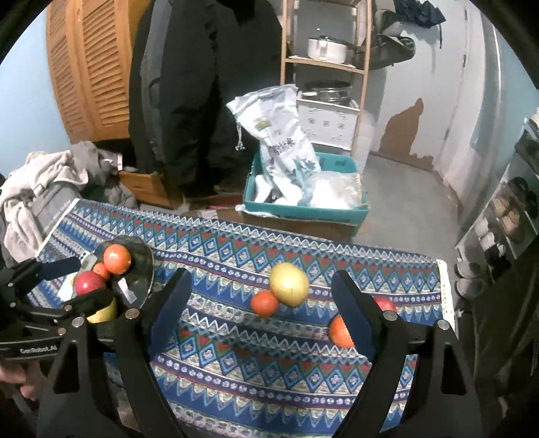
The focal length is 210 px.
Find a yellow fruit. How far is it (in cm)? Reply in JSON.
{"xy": [289, 282], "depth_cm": 31.9}
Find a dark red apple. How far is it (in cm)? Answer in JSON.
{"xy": [88, 280], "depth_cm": 30.4}
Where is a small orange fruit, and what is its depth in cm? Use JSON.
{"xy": [264, 305], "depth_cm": 31.5}
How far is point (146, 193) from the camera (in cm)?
95.5
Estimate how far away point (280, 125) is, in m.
0.573
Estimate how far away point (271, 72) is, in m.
0.575
